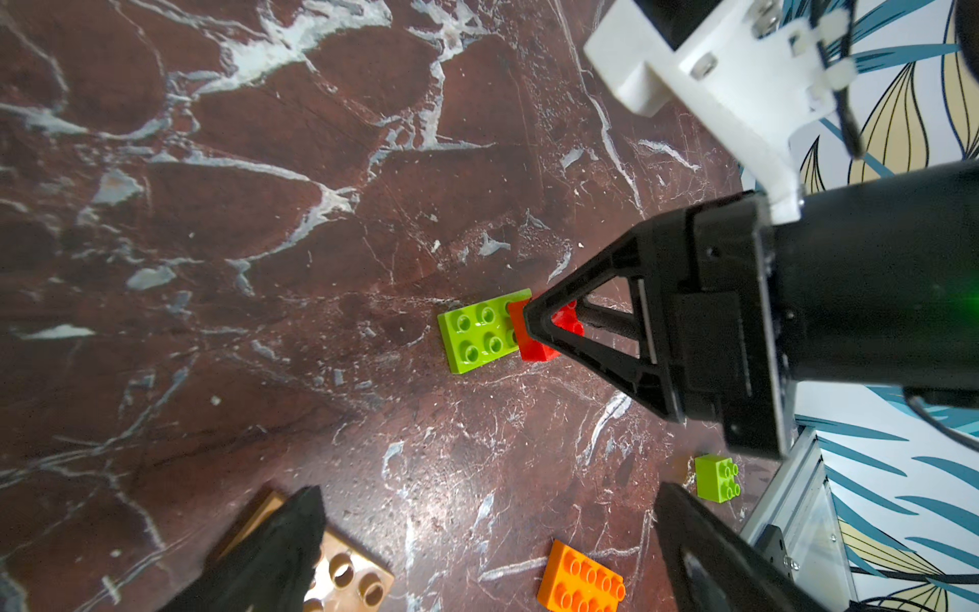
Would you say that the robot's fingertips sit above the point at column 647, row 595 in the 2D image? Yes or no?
Yes.
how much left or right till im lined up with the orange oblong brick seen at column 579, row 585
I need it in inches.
right: 2.2
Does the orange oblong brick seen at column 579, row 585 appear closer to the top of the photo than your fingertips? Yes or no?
No.
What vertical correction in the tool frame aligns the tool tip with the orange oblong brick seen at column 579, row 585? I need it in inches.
down: 5.9
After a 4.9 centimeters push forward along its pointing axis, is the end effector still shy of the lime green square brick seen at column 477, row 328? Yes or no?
Yes.
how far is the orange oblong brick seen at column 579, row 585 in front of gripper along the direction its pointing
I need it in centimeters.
5.3
